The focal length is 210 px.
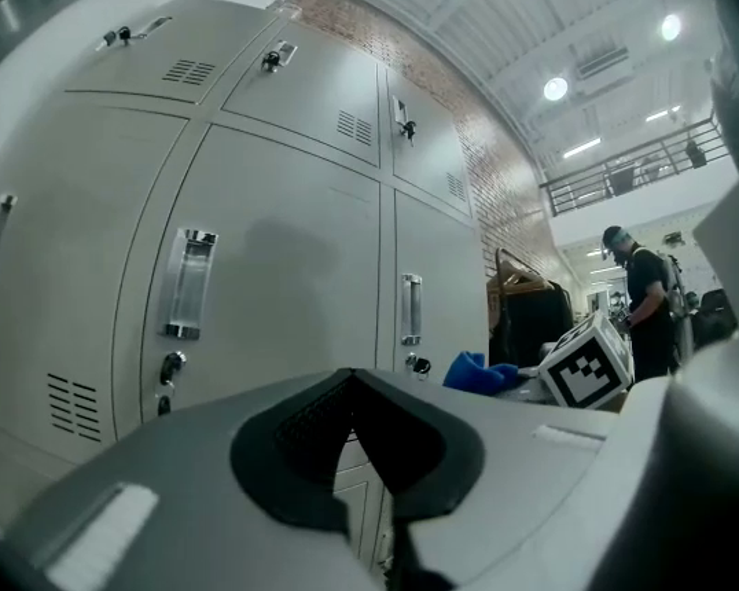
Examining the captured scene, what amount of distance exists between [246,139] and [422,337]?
1.237 ft

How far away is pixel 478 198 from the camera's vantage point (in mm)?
1810

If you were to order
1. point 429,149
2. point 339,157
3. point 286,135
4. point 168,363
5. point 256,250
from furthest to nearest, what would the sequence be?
1. point 429,149
2. point 339,157
3. point 286,135
4. point 256,250
5. point 168,363

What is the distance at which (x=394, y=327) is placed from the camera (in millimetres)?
294

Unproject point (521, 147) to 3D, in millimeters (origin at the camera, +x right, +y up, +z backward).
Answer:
(3721, 3389, -3642)

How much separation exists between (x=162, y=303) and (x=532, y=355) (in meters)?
1.43

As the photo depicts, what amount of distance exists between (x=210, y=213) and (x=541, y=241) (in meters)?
4.53

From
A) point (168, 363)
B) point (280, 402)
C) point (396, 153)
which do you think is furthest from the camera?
point (396, 153)

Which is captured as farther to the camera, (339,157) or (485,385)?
(339,157)

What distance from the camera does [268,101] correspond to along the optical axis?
0.677ft

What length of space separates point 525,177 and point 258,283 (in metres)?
4.94

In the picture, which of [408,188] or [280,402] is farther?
[408,188]

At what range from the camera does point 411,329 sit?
0.31m

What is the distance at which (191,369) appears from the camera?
15.3 centimetres

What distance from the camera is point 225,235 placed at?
180mm

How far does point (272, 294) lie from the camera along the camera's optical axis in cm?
20.5

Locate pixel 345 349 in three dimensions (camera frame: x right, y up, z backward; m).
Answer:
(-0.028, -0.066, -0.248)

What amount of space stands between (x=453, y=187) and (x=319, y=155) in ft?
1.15

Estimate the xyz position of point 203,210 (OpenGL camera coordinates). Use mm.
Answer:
(-172, 85, -166)

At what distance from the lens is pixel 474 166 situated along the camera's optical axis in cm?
190.7

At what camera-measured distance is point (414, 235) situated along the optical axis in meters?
0.34

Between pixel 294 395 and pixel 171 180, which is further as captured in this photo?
pixel 171 180

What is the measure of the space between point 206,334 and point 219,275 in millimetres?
59
